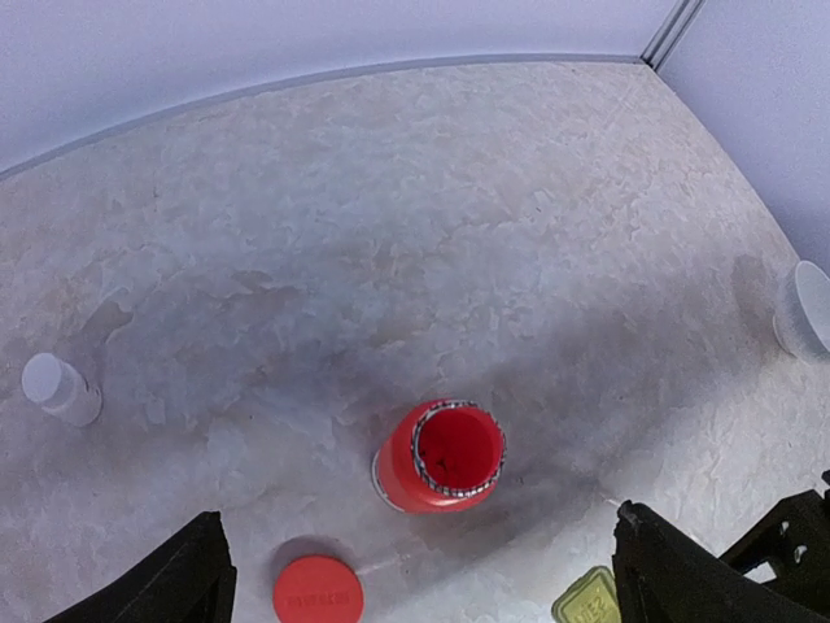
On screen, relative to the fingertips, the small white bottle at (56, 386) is higher.
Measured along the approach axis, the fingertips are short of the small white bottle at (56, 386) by 9.7 cm.
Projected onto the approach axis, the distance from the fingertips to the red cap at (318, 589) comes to 6.6 cm.
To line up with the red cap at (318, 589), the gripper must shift left.
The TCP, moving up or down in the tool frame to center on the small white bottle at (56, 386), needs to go 3.6 cm down.
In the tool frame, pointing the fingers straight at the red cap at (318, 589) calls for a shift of 5.5 cm to the left and 14.7 cm down.
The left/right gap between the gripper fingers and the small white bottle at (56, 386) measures 20.0 cm to the left.
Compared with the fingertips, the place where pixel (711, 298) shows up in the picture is higher.
